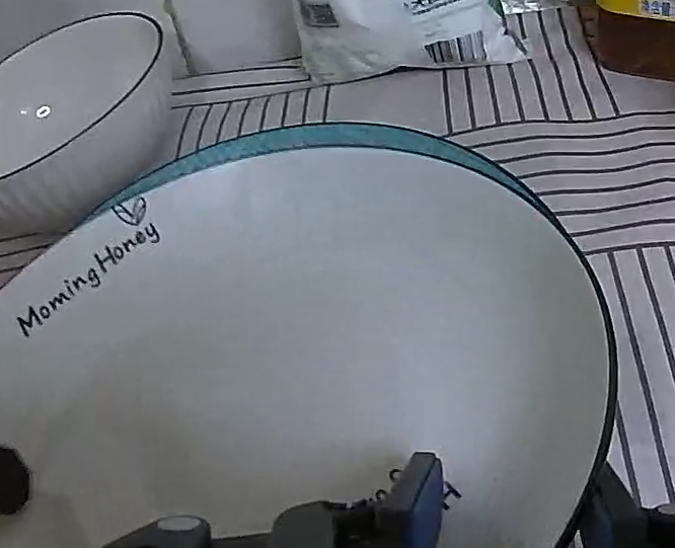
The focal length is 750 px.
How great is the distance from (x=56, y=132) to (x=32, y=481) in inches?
8.31

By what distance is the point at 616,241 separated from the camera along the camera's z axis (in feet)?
0.836

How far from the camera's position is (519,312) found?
0.595ft

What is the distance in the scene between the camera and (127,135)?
29.3 cm

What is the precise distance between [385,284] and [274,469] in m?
0.062

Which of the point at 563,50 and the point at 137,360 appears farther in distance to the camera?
the point at 563,50

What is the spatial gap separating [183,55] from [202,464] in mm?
263

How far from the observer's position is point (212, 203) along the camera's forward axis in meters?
0.243

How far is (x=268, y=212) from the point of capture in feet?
0.787

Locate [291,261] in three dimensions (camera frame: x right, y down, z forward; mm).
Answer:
(-14, -4, 235)

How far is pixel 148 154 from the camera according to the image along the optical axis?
31.5 cm

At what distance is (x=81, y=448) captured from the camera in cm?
21.0

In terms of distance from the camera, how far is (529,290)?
0.591 feet

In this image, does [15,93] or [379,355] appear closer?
[379,355]

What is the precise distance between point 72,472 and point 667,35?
0.932ft

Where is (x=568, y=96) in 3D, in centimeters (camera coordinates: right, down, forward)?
(9.9, -7.9, 31.4)

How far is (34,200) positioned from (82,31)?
11.1 centimetres

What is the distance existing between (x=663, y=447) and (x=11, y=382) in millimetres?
196

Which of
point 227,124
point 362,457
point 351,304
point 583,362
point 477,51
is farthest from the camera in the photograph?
point 227,124

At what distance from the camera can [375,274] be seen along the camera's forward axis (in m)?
0.221

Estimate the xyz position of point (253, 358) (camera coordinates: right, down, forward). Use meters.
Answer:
(-0.025, 0.025, 0.226)

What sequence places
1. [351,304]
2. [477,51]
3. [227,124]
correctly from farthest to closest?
[227,124], [477,51], [351,304]

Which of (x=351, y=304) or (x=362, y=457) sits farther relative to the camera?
(x=351, y=304)
